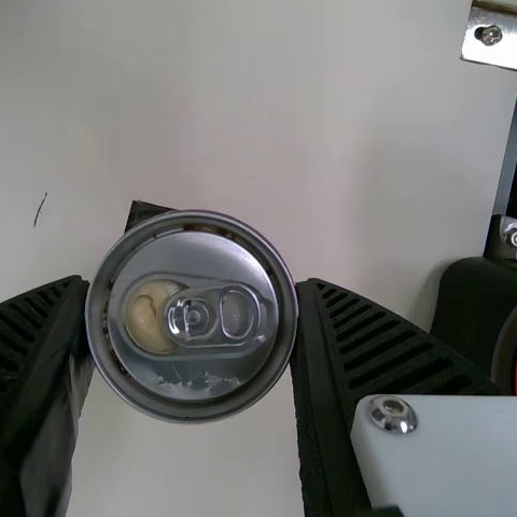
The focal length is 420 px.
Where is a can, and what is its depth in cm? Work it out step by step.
Position in the image: (191, 315)
Edge pixels: (191, 210), (191, 421)
Size in the image = 421 − 210 = 211 px
Physical size ≈ 5.5 cm
Depth = focal length × physical size / size in the image = 420 × 5.5 / 211 = 10.9 cm
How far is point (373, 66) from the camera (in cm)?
26.1
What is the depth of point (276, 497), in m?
0.265
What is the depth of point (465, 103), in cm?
26.1
